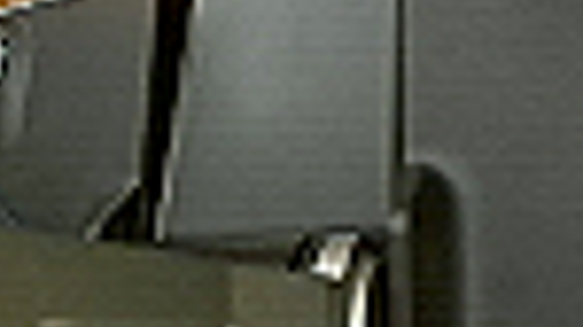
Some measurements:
Looking at this photo, what's the depth of the spot at column 58, row 81? ~56.9 centimeters
Looking at this photo, what's the depth of the spot at column 431, row 260? ~41.1 centimeters
Looking at this photo, what's the depth of the spot at column 330, row 19? ~54.2 centimeters
Looking at this photo, what's the depth of the spot at column 205, row 214? ~51.2 centimeters
Looking at this photo, what's the depth of the spot at column 229, row 136? ~53.1 centimeters
